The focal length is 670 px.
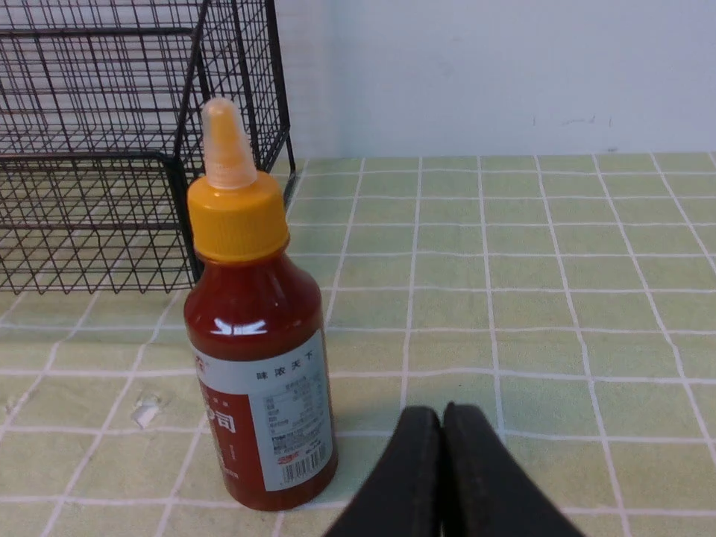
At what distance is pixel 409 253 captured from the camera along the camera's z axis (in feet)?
1.529

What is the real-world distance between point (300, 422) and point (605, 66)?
413 millimetres

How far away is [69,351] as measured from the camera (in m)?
0.403

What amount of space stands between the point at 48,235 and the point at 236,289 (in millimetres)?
309

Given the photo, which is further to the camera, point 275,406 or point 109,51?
point 109,51

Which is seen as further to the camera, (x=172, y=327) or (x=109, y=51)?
(x=109, y=51)

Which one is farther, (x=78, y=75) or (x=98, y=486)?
(x=78, y=75)

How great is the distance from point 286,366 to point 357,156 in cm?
37.6

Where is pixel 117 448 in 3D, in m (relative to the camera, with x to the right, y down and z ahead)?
(-0.115, 0.087, 0.339)

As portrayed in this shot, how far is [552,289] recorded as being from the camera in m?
0.420

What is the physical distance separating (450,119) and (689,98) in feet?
0.652

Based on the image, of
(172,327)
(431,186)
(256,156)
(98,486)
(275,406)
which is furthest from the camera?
(431,186)

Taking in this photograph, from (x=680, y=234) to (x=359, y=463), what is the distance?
0.966ft

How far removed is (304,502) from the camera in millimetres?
302

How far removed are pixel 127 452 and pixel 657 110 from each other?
47.7cm

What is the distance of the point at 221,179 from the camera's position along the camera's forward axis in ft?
0.758

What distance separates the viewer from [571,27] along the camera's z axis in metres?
0.525

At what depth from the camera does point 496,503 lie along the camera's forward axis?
0.081 metres

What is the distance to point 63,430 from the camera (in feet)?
1.154

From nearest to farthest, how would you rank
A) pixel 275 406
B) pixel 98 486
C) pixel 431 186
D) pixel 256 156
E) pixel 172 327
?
pixel 275 406, pixel 98 486, pixel 172 327, pixel 256 156, pixel 431 186

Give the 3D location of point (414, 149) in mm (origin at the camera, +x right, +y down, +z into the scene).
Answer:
(50, -105, 597)

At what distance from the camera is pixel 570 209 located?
1.645 feet

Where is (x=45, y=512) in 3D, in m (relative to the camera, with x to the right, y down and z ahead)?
(-0.137, 0.108, 0.312)
